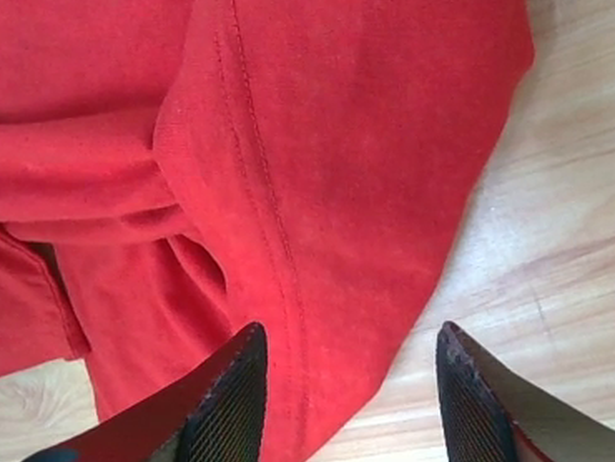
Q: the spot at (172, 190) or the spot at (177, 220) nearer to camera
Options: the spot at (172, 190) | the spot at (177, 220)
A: the spot at (172, 190)
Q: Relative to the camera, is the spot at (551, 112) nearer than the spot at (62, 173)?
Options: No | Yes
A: Yes
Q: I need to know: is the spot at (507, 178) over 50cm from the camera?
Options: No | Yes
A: No
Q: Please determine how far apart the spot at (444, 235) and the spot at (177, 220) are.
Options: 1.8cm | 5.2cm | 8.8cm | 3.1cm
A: 8.8cm
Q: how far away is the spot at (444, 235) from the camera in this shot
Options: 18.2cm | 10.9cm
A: 18.2cm
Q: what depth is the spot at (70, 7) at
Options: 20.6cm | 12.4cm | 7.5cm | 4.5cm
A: 20.6cm
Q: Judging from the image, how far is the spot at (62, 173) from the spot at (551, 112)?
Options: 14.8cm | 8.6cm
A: 14.8cm
